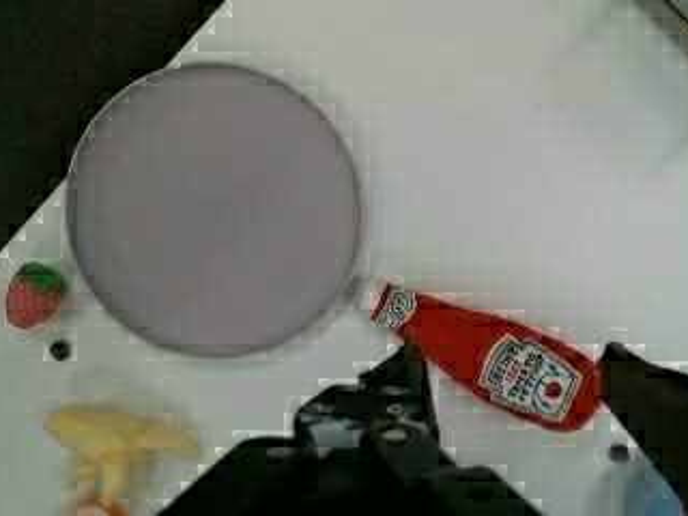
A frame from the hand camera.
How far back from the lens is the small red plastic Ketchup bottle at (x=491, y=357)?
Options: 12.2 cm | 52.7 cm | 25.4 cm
52.7 cm
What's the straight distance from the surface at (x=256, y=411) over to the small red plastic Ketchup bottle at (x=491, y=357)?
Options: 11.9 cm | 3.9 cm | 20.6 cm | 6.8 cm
20.6 cm
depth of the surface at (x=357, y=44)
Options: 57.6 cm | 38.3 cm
57.6 cm
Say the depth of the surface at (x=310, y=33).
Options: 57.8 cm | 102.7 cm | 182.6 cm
57.8 cm
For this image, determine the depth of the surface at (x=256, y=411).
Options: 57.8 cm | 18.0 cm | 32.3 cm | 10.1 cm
57.8 cm
